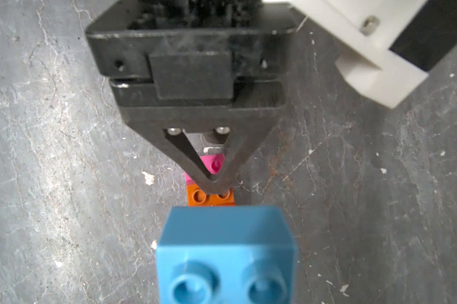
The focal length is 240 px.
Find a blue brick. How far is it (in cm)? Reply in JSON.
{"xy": [228, 249], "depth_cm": 5.9}
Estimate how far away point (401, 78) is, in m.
0.112
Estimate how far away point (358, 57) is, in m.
0.112
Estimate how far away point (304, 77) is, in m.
0.214
